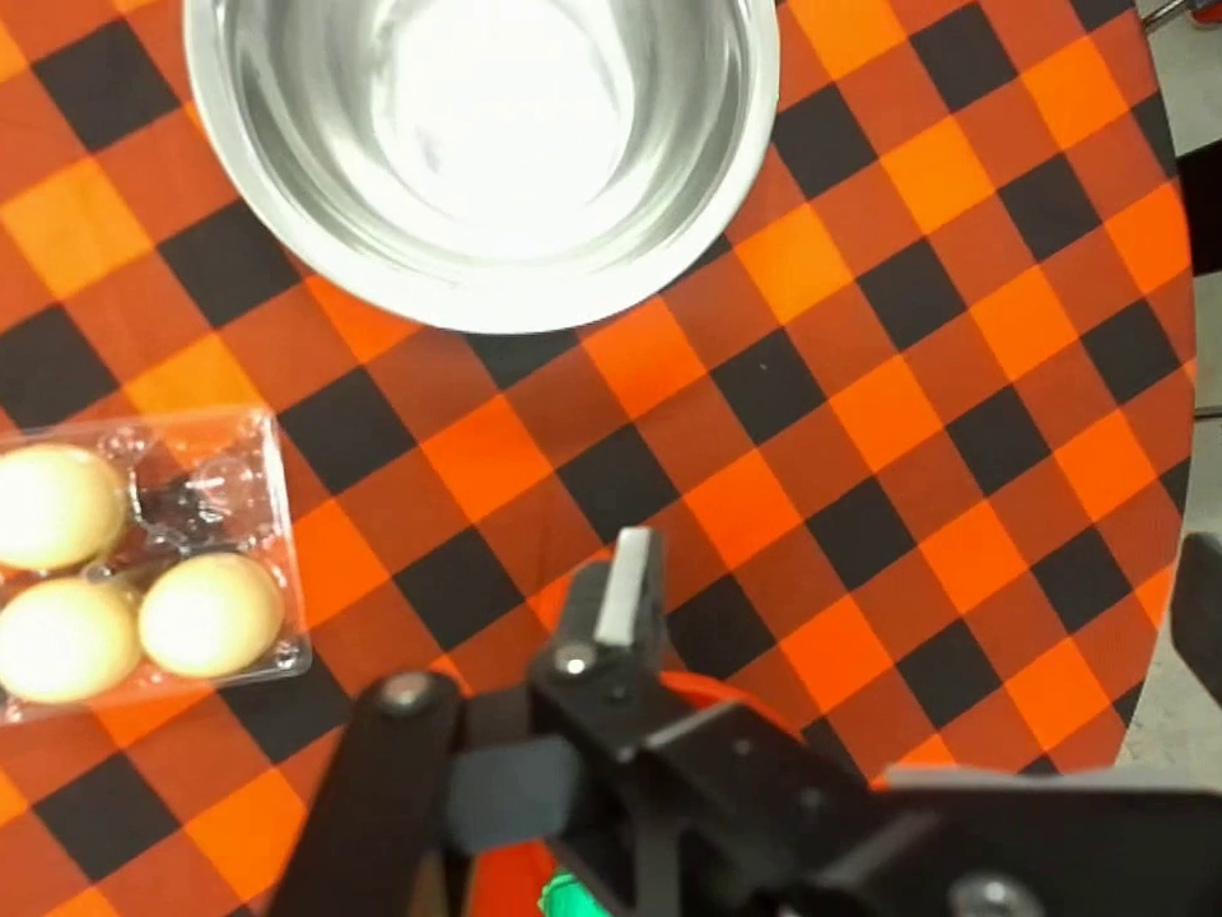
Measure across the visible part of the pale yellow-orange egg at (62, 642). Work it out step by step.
Physical size ≈ 4.2 cm
Edge pixels: (55, 580), (69, 702)
Size in the image = sqrt((69 - 55)^2 + (702 - 580)^2) = 123 px
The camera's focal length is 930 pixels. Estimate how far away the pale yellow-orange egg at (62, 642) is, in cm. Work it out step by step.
Depth = focal length * physical size / size in the image = 930 * 4.2 / 123 = 31.8 cm
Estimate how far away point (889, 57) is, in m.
0.434
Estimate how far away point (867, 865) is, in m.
0.076
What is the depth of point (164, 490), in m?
0.371
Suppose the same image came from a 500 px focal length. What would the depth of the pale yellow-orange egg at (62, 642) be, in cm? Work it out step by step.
Depth = focal length * physical size / size in the image = 500 * 4.2 / 123 = 17.1 cm
